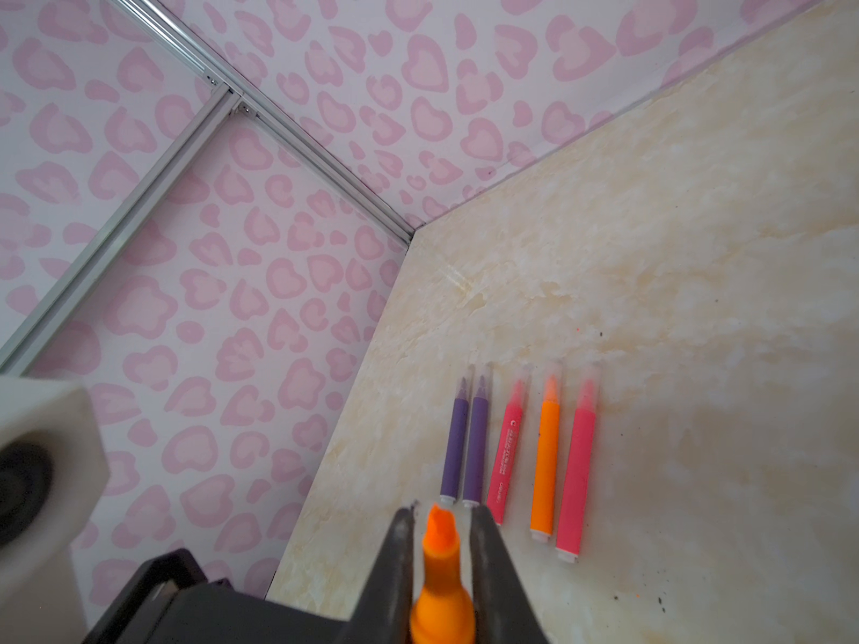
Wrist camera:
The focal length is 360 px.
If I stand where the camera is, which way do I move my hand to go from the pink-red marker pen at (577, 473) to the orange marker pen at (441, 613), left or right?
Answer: left
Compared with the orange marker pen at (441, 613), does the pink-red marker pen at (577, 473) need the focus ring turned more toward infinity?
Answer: yes
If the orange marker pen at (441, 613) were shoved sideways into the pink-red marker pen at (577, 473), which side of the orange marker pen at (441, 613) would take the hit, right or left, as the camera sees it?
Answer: right
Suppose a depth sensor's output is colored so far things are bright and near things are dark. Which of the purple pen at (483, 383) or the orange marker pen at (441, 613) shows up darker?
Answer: the orange marker pen
